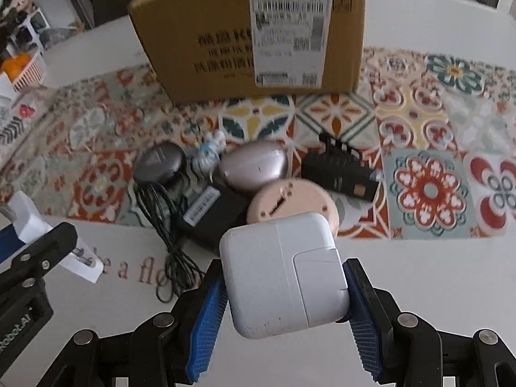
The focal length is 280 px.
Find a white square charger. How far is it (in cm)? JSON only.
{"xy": [283, 275], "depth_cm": 9.9}
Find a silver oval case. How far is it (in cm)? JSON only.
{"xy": [255, 164], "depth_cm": 25.0}
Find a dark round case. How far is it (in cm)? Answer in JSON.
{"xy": [161, 162], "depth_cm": 26.8}
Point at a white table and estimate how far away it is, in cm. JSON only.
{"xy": [488, 314], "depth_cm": 18.8}
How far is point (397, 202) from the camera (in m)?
0.251
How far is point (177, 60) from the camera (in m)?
0.274
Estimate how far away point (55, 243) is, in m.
0.122
